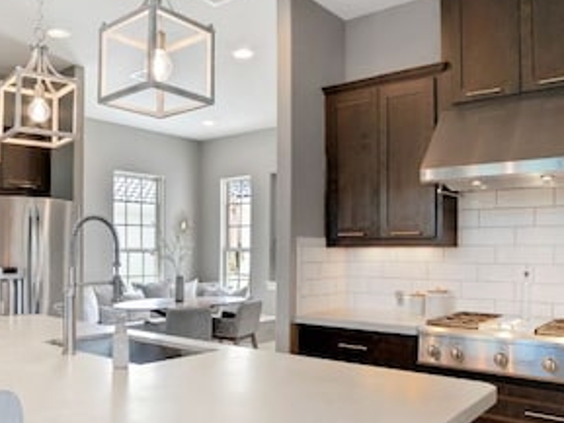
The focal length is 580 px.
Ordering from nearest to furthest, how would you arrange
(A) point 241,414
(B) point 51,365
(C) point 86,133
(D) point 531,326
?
1. (A) point 241,414
2. (B) point 51,365
3. (D) point 531,326
4. (C) point 86,133

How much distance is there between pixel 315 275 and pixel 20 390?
8.43ft

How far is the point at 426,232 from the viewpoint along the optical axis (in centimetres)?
372

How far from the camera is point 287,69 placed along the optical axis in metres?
3.86

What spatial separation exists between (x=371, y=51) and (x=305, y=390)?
313 cm

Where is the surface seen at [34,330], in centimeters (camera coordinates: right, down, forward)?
(-125, 60, 275)

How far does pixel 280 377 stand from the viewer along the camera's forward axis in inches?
74.9

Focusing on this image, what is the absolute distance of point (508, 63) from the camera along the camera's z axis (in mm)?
3450

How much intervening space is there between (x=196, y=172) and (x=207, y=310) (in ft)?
13.7

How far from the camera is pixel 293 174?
3.82m

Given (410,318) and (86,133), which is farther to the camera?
(86,133)

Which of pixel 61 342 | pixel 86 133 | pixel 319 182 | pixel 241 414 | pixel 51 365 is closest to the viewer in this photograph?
pixel 241 414

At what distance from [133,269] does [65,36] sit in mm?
4717

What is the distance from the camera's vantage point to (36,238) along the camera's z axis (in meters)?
4.48

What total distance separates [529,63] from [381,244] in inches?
52.5

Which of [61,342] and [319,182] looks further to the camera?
[319,182]

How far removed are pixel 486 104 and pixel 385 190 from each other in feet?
2.52

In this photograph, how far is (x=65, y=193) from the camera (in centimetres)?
506

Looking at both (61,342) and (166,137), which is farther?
(166,137)

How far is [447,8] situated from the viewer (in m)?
3.70

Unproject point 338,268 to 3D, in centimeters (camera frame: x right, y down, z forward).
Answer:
(40, 43, 426)

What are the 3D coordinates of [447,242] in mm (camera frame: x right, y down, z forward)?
(1033, 212, 3745)

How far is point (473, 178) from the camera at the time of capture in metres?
3.30
